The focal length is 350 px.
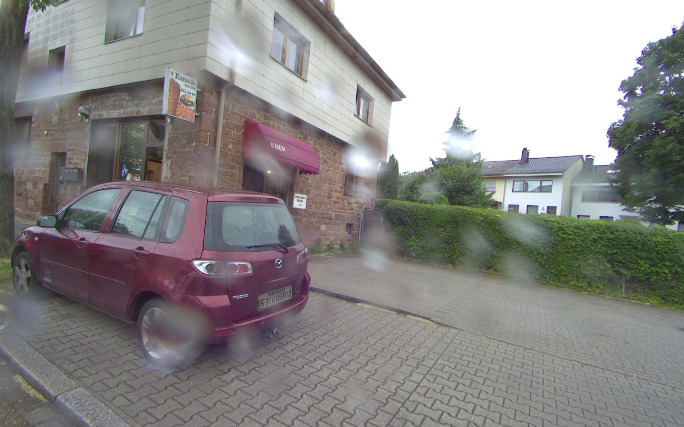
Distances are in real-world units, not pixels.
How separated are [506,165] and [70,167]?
44764 mm

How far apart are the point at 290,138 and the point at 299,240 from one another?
6153mm

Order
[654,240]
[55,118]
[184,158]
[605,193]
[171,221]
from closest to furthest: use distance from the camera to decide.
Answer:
[171,221]
[184,158]
[654,240]
[55,118]
[605,193]

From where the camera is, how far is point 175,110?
7.01m

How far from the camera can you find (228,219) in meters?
3.05

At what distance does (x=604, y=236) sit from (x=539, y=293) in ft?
10.6

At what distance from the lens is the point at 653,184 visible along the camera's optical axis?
21.4 metres

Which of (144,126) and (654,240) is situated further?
(654,240)

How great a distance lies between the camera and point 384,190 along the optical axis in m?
40.0

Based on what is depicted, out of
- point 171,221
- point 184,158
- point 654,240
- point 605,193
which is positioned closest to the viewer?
point 171,221

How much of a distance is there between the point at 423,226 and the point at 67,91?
11.5 meters

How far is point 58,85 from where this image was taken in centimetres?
1000

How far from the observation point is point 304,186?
1085 centimetres

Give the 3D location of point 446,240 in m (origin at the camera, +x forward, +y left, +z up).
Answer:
(12.37, -3.63, -0.57)

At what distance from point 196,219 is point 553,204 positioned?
4124cm

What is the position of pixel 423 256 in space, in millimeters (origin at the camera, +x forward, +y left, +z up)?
(12692, -2894, -1157)

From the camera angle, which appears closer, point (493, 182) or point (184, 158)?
point (184, 158)

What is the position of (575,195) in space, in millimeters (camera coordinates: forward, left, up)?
(38532, -25430, 2897)

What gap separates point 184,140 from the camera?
7667 mm

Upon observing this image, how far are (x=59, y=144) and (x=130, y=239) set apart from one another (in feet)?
32.0

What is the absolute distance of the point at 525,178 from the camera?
39.1m

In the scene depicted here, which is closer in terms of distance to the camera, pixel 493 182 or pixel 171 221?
pixel 171 221

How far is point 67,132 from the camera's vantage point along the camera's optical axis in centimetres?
1020
